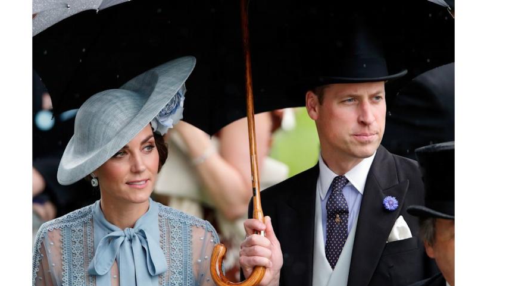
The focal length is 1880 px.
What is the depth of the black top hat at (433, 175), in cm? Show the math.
Opposite edges: (433, 144), (433, 217)
Actual size ≈ 31.4 cm
Size in pixels = 217 - 144 = 73 px
Distance from the camera = focal length * actual size / size in pixels = 1880 * 31.4 / 73 = 808.7 cm
